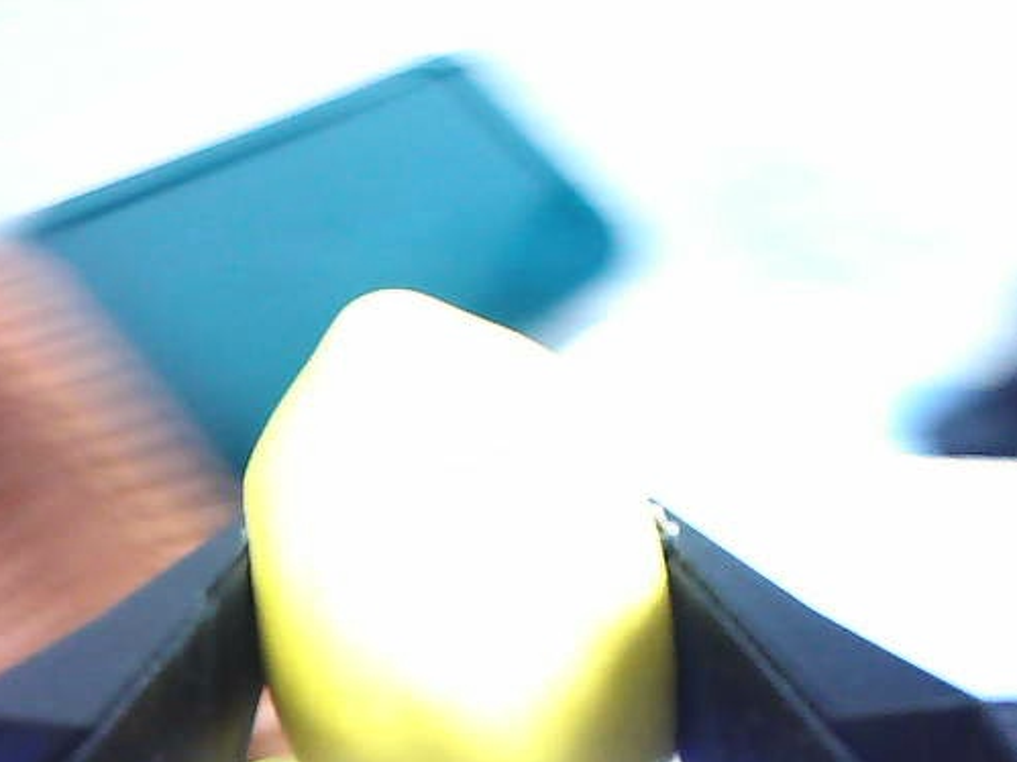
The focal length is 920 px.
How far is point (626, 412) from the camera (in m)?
0.416
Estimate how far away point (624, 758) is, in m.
0.105
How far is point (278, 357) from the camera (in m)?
0.377
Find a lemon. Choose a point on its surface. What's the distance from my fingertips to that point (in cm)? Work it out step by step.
Where the fingertips would meet: pixel (458, 530), depth ≈ 13.3 cm
Lemon: pixel (455, 547), depth ≈ 10.0 cm
Ahead = object depth - fingertip depth = 10.0 - 13.3 = -3.3 cm
Right of the fingertips ≈ 0.0 cm
Down from the fingertips ≈ -0.5 cm
Straight-line distance = √(ahead² + right² + down²) = √((-3.3)² + 0.0² + (-0.5)²) = 3.3 cm
